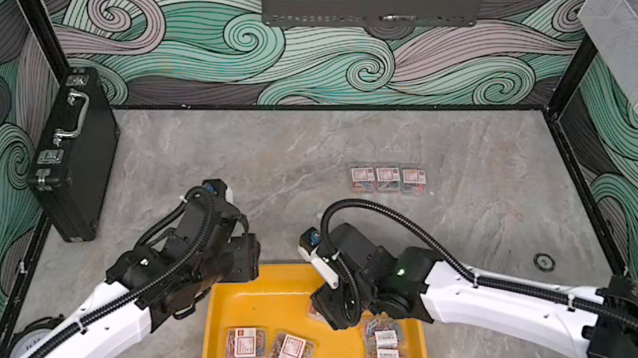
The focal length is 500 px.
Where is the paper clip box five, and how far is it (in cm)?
(290, 351), 83.1 cm
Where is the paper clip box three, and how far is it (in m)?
(388, 179), 1.074 m
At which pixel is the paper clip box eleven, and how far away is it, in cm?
(362, 178), 106.7 cm
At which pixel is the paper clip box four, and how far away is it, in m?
(243, 344), 0.840 m
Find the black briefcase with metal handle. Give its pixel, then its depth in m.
(70, 173), 0.866 m
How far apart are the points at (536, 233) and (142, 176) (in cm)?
84.0
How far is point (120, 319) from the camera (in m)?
0.499
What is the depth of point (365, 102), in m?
1.266
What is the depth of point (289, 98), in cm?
125.4
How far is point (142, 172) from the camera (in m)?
1.113
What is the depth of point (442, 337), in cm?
87.3
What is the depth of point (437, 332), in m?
0.882
